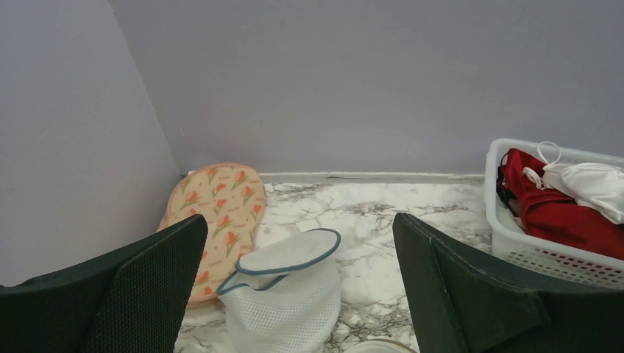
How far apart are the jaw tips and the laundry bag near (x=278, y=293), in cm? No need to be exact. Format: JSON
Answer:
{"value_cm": 31}
